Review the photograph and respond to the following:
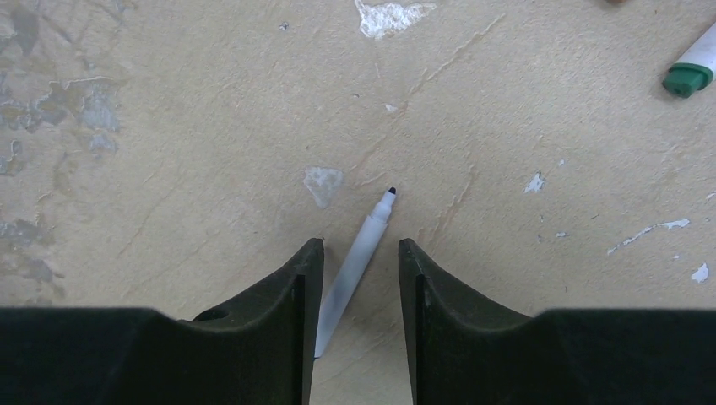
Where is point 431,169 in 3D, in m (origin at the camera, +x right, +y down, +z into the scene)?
(0.027, -0.015, 0.147)

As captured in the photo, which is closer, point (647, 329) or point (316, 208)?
point (647, 329)

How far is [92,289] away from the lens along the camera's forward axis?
0.588 feet

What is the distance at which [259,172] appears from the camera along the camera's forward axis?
0.158 m

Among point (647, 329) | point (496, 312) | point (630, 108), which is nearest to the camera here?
point (647, 329)

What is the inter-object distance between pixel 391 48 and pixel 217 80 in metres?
0.075

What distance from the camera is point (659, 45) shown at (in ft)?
0.425

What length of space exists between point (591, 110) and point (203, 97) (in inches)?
6.17

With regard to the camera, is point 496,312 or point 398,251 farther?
point 398,251

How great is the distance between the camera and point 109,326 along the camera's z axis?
3.4 cm

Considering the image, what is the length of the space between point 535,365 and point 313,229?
12.8 cm

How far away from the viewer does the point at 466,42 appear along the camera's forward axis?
139 millimetres

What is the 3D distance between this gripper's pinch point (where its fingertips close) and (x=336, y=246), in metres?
0.014

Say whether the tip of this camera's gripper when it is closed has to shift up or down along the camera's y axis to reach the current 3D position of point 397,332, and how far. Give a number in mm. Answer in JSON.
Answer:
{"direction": "down", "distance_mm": 39}

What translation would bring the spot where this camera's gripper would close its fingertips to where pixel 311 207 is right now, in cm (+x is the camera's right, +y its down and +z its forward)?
(-2.2, -1.6, 0.7)

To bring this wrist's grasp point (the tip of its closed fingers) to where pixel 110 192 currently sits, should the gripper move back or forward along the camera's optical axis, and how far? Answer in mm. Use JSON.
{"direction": "forward", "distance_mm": 20}

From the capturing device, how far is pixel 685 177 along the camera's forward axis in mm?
134

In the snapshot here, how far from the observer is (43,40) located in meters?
0.163

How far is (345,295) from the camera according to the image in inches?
6.25

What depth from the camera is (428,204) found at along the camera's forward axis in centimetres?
14.9

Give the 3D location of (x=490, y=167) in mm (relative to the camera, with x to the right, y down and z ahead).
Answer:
(49, -16, 144)

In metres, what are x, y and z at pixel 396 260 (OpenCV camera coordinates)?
(0.013, 0.022, 0.155)

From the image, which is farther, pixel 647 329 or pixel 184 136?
pixel 184 136

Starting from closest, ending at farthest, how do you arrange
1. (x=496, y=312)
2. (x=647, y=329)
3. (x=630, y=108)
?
(x=647, y=329) < (x=496, y=312) < (x=630, y=108)

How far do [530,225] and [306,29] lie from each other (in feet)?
0.392

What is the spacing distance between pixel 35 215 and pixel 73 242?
0.023 metres

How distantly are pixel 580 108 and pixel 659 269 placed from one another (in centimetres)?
7.0
